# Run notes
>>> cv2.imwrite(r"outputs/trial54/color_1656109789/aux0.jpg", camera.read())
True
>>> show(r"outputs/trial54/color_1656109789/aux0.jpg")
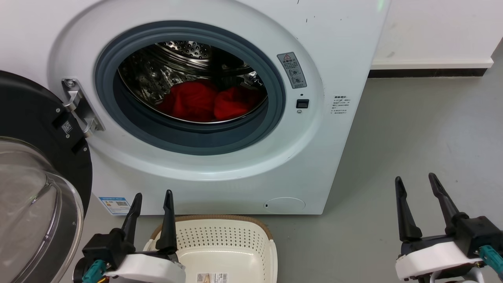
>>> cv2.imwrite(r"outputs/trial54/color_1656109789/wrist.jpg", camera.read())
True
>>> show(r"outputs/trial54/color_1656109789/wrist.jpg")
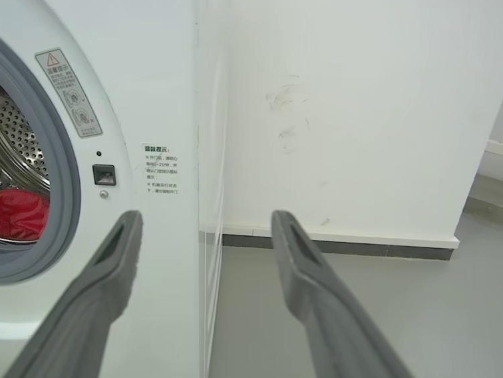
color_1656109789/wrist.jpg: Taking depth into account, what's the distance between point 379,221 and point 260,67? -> ~556 millimetres.
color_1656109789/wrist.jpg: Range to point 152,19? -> ~249 millimetres.
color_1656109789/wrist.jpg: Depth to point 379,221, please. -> ~1015 millimetres.
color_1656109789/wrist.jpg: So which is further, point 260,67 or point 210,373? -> Point 260,67.
